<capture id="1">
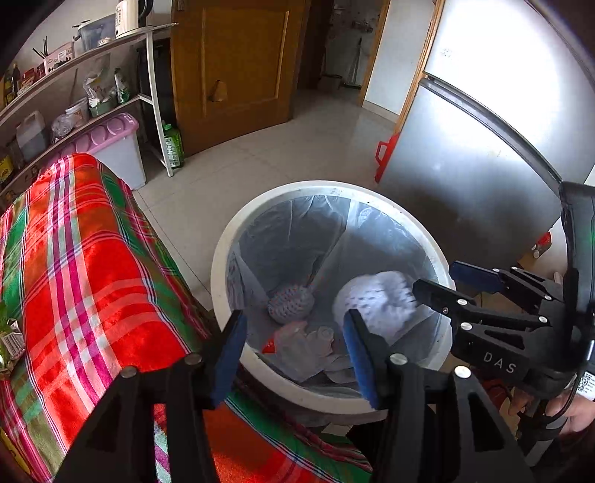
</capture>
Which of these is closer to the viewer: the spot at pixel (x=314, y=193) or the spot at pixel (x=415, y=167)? the spot at pixel (x=314, y=193)
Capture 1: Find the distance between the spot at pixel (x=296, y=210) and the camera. approximately 265mm
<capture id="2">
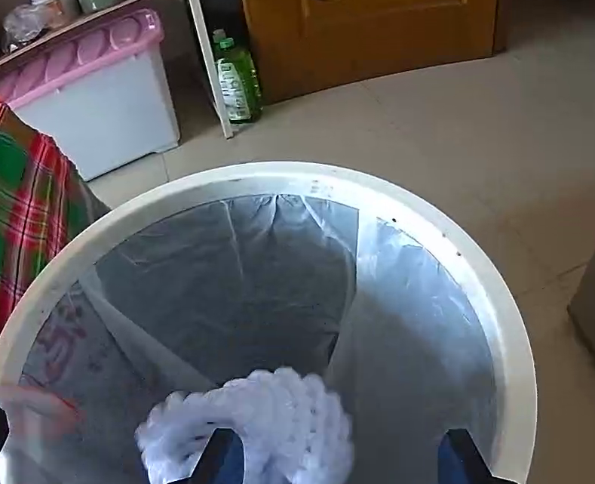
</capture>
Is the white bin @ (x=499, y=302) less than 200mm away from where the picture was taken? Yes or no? yes
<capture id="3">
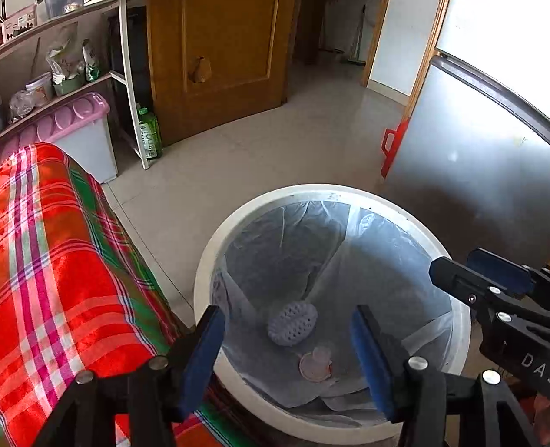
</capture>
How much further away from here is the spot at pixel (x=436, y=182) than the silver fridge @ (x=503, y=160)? approximately 157mm
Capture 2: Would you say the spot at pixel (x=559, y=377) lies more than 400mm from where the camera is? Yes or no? yes
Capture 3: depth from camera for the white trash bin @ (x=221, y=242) approximately 214mm
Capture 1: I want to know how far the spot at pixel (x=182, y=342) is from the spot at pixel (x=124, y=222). approximately 156mm
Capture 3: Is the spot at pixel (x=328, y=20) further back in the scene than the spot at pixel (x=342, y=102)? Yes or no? yes
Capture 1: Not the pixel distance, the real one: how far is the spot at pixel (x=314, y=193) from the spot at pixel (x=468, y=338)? approximately 218mm
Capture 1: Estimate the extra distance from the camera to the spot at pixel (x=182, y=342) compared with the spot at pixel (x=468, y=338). approximately 34mm
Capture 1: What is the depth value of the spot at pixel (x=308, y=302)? approximately 351mm
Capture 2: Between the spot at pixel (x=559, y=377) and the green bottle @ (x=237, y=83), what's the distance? approximately 941mm
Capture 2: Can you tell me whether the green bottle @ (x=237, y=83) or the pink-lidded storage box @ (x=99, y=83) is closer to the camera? the pink-lidded storage box
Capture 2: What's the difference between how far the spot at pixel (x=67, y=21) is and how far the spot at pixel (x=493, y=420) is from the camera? approximately 885mm
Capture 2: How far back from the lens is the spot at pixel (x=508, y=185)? approximately 916mm
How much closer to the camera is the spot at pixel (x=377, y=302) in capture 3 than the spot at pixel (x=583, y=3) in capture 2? 1605mm
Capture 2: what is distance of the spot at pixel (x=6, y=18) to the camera approximately 963mm
